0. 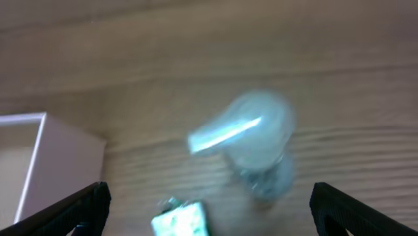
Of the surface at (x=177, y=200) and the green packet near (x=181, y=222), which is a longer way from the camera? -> The farther one is the surface at (x=177, y=200).
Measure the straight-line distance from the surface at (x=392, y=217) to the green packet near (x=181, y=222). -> About 8.6 inches.
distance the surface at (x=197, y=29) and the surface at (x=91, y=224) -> It comes to 12.9 inches.
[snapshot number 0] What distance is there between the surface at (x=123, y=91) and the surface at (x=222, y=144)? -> approx 6.9 inches
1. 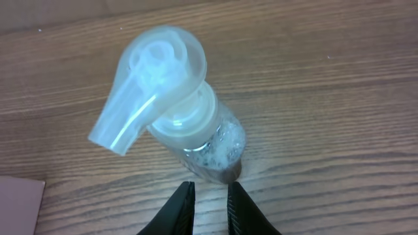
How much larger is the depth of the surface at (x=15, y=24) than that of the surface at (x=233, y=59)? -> 2.2 inches, approximately.
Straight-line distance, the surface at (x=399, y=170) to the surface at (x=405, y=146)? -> They're about 1.1 inches apart.
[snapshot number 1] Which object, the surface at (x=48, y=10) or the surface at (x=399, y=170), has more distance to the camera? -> The surface at (x=48, y=10) is further away.
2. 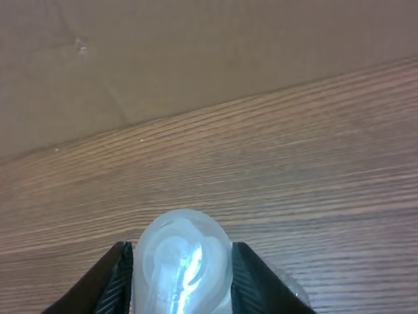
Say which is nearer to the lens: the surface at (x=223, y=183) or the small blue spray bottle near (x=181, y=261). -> The small blue spray bottle near (x=181, y=261) sits closer.
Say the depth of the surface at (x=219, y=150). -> The surface at (x=219, y=150) sits about 12.8 inches away.
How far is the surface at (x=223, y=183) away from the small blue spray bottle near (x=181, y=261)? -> Straight line: 8.0 inches.
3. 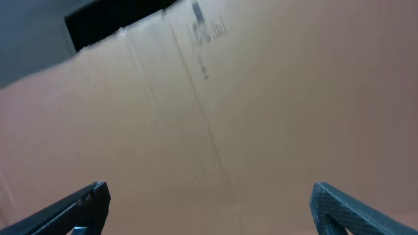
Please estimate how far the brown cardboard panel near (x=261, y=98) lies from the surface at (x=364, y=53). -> That's roughly 10.9 inches.
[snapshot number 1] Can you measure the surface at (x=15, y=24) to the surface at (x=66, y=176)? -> My estimate is 11.0 inches.
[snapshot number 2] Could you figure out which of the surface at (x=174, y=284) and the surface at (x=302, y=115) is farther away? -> The surface at (x=302, y=115) lies farther out.
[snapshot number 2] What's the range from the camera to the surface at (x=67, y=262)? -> It's about 11.3 inches away.
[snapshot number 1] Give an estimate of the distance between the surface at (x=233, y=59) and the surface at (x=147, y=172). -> About 7.0 inches.
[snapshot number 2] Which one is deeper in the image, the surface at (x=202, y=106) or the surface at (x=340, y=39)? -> The surface at (x=202, y=106) is further.
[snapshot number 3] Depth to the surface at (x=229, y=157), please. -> About 25.3 inches from the camera.
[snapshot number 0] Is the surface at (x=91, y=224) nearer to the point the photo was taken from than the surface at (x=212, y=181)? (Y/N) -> Y
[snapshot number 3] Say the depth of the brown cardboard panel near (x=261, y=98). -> Somewhere near 23.8 inches.
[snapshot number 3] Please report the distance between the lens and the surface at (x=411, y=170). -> The depth is 21.6 inches.
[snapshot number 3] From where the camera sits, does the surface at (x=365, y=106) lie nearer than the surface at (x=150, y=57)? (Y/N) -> Y
